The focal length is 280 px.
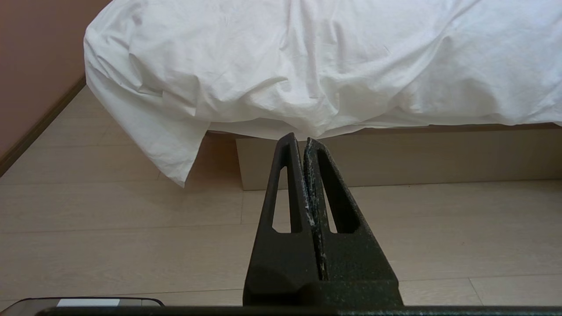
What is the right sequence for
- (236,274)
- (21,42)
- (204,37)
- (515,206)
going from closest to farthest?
(204,37) < (236,274) < (515,206) < (21,42)

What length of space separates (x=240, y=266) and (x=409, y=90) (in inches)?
23.27

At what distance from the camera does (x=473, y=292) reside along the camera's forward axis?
71.6 centimetres

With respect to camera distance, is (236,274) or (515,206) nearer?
(236,274)

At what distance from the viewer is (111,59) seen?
0.526 m

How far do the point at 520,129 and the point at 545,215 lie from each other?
30.1 cm

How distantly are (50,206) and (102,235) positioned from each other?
23.9cm

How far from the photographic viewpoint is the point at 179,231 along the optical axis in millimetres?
839

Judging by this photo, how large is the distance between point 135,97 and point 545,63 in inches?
31.44

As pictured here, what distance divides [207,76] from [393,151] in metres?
0.599

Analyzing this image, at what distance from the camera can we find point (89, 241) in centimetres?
81.4

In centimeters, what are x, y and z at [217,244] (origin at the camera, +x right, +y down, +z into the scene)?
(-18.3, 24.2, 80.9)

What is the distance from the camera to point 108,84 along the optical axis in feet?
1.814

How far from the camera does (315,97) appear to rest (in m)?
0.543

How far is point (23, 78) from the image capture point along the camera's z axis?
3.657 ft

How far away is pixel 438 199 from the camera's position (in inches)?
36.59

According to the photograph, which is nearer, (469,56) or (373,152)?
(469,56)

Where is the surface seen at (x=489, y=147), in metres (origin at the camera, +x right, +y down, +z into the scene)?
(0.638, -0.037, 0.869)

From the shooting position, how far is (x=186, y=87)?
515mm

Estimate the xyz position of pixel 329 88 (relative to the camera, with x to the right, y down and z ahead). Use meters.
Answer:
(0.090, -0.135, 0.545)

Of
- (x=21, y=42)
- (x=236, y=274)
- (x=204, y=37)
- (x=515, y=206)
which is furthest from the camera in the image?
(x=21, y=42)

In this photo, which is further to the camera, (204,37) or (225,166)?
(225,166)

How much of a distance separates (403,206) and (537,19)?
1.873ft
